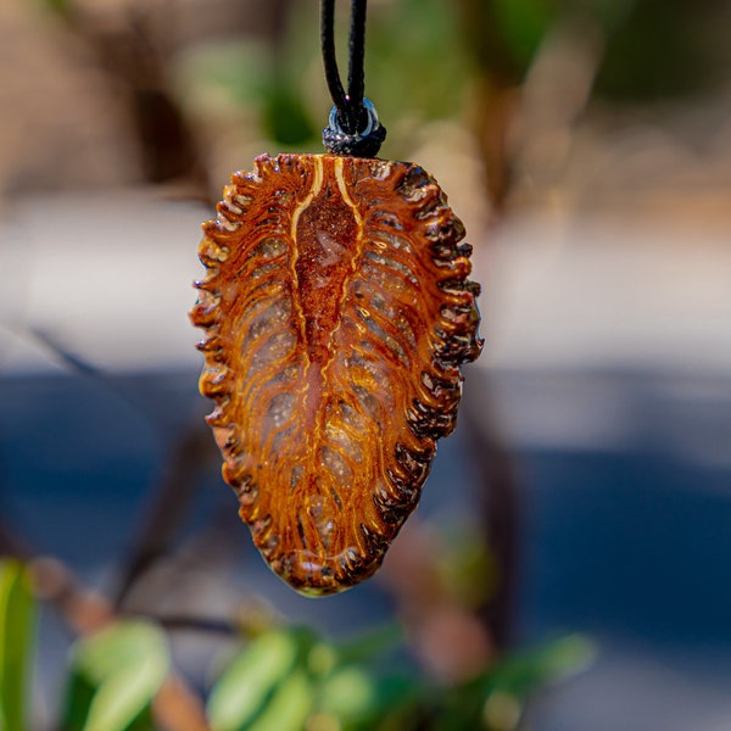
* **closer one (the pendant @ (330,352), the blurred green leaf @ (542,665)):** pendant
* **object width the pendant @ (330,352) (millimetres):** 33
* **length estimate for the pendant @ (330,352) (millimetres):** 52
